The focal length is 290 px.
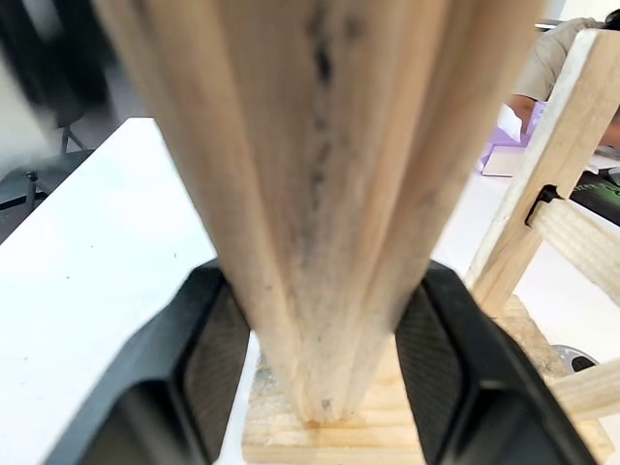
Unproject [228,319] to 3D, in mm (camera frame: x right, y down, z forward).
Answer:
(-20, 17, 70)

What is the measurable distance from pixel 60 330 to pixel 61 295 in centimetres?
4.6

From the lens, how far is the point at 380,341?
87mm

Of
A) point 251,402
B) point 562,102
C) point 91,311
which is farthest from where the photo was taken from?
point 91,311

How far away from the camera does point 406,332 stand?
2.94 inches

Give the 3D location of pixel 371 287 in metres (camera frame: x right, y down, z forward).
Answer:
(0.013, 0.009, 0.067)

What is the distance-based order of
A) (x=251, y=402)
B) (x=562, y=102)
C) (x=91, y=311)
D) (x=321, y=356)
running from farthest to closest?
(x=91, y=311) > (x=251, y=402) > (x=562, y=102) > (x=321, y=356)

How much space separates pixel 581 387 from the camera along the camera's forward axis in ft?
0.46

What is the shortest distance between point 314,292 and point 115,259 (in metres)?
0.34

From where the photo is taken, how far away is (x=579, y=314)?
0.898 feet

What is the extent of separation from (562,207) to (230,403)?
17.3cm

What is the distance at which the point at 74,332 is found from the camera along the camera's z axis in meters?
0.26

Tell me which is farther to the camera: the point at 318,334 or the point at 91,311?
the point at 91,311

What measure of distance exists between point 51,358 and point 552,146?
0.37 m

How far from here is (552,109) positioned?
14.1 cm

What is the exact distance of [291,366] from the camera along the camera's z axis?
101 millimetres

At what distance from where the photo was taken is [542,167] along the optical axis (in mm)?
150

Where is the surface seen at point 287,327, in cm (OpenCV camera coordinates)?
(-0.7, 2.2, 7.9)

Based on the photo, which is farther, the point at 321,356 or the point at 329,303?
the point at 321,356

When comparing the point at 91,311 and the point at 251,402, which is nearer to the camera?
the point at 251,402

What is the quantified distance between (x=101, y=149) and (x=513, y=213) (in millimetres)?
671

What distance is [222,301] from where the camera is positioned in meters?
0.07
